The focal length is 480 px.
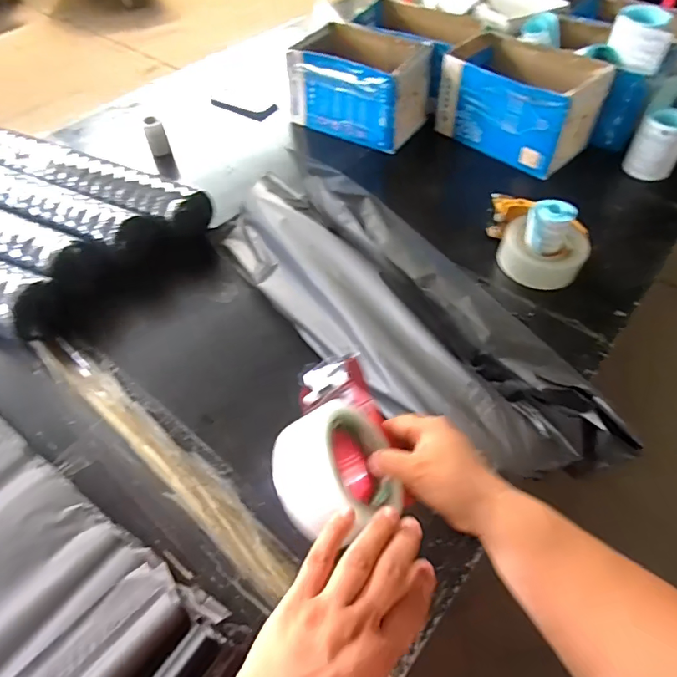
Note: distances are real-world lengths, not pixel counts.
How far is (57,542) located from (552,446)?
0.540m

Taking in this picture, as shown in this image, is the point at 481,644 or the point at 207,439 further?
the point at 481,644

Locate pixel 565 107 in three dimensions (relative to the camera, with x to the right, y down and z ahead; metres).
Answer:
(0.404, -0.411, 0.847)

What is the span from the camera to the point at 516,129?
93.2cm

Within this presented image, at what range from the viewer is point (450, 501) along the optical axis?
392mm

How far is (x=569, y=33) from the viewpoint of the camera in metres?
1.124

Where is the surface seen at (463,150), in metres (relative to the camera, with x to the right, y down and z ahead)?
(0.280, -0.422, 1.068)

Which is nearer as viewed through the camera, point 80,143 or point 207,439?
point 207,439

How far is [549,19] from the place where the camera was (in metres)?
0.967

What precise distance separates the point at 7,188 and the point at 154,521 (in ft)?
2.191

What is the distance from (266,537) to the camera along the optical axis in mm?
539

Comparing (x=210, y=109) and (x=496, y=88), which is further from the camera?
(x=210, y=109)

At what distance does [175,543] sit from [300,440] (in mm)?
244

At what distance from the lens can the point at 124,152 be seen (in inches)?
44.46

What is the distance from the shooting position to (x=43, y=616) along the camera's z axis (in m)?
0.467

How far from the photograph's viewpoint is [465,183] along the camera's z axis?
1.100m

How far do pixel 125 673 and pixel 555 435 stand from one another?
47.0 centimetres

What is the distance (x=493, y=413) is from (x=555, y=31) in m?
0.880

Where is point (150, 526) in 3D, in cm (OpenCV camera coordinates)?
(-21.3, 21.4, 54.5)

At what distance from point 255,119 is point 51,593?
1.049 metres

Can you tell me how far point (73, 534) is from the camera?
0.521 metres

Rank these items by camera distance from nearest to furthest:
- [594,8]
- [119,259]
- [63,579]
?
1. [63,579]
2. [119,259]
3. [594,8]

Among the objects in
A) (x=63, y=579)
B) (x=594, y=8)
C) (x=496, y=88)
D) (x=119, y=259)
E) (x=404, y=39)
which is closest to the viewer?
(x=63, y=579)
